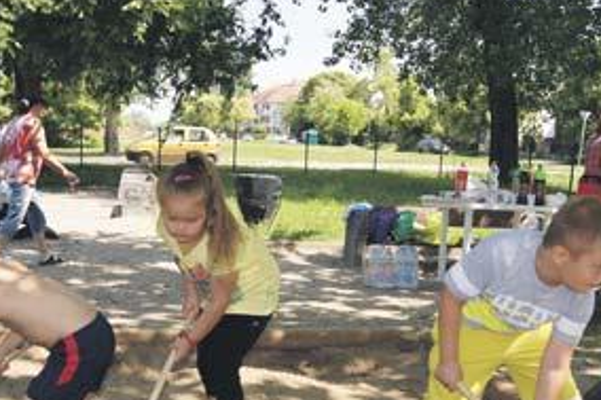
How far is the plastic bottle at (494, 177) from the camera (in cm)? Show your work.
Edges: (493, 160), (493, 191)
Actual size ~ 30.5 cm
Size in pixels = 191 - 160 = 31 px
Focal length ~ 950 px
Depth = focal length * actual size / size in pixels = 950 * 30.5 / 31 = 934.7 cm
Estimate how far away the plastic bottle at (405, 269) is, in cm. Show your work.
Edges: (406, 245), (408, 288)
Actual size ~ 40.2 cm
Size in pixels = sqrt((408 - 406)**2 + (288 - 245)**2) = 43 px
Depth = focal length * actual size / size in pixels = 950 * 40.2 / 43 = 888.1 cm
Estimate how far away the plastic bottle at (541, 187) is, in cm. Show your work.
Edges: (540, 164), (540, 204)
Actual size ~ 38.9 cm
Size in pixels = 204 - 164 = 40 px
Depth = focal length * actual size / size in pixels = 950 * 38.9 / 40 = 923.9 cm
